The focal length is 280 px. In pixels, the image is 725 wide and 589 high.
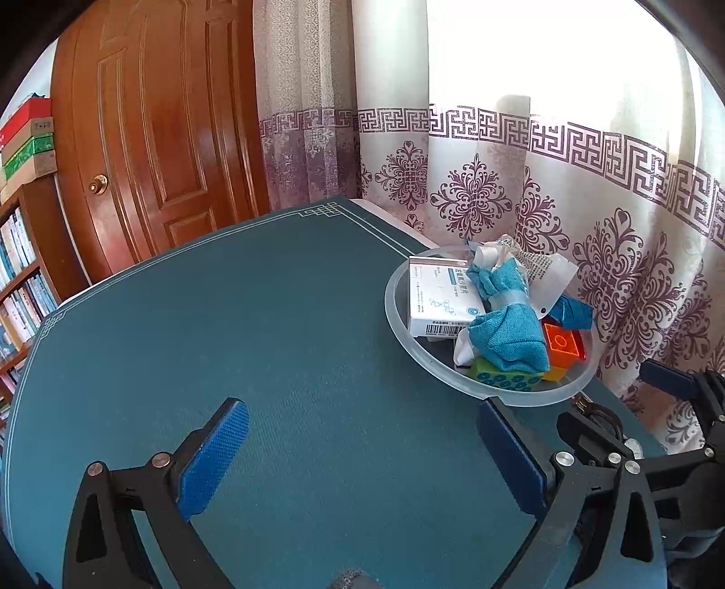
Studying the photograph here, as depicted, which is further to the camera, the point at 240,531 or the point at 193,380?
the point at 193,380

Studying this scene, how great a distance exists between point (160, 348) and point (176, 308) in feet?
0.233

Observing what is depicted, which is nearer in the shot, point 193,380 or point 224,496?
point 224,496

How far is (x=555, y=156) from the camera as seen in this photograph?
0.702 ft

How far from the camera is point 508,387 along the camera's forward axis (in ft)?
0.657

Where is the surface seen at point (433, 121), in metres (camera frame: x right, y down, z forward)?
(0.092, -0.262, 0.296)

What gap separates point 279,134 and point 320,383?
53.6 cm

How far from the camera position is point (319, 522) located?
0.469ft

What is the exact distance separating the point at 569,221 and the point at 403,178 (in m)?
0.349

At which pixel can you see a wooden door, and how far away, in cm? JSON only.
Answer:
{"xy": [158, 135], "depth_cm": 58.6}

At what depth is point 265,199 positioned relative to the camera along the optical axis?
931 mm

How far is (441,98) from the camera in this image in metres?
0.269

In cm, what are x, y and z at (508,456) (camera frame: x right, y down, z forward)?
(4.9, 4.7, 7.8)

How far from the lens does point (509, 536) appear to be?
123 mm

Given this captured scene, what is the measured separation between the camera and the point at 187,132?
2.098ft

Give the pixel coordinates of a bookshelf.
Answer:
(26, 272)

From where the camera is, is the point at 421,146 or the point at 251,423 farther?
the point at 421,146

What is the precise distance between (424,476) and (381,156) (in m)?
0.519

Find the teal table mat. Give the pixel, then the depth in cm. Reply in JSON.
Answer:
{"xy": [271, 340], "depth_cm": 26.6}

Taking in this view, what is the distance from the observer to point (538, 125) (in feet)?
0.679
